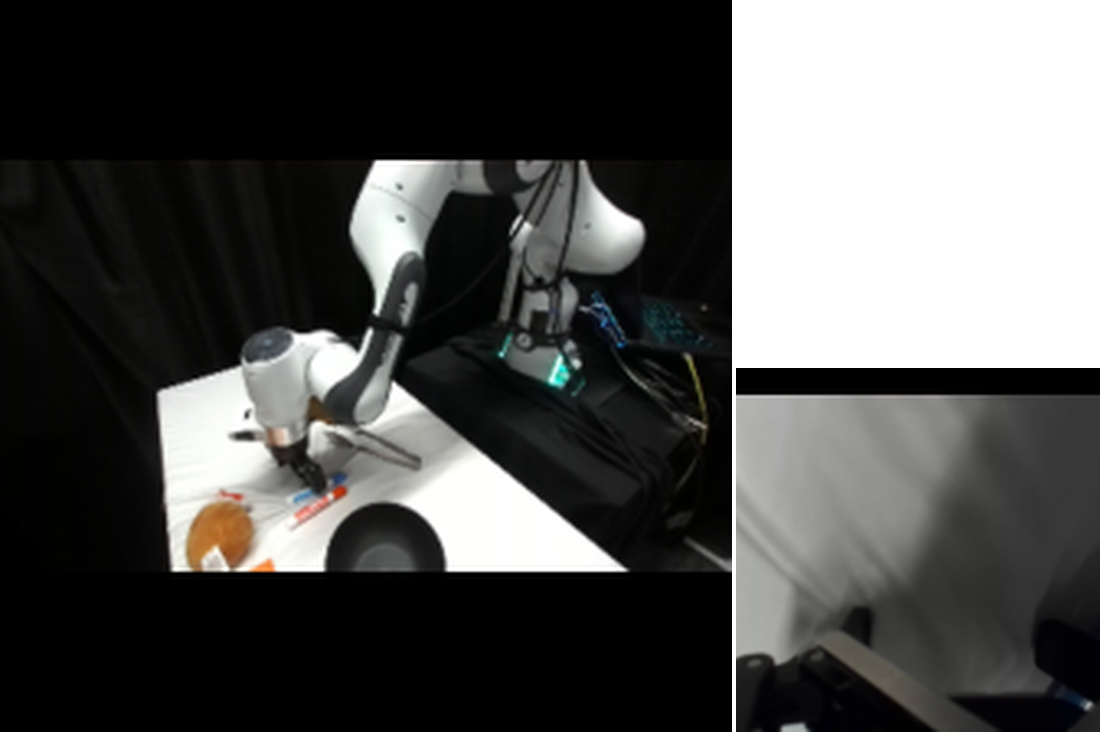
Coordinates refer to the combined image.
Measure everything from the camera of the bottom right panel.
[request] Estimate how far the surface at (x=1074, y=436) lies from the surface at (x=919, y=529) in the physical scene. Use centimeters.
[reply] 6.4 centimeters
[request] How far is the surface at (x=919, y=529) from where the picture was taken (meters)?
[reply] 0.131 meters
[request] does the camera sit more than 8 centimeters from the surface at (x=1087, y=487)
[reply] yes
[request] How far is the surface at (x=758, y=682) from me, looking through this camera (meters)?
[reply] 0.083 meters
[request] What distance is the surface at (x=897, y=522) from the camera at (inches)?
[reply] 5.1 inches
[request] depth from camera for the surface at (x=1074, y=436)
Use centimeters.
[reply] 12.4 centimeters
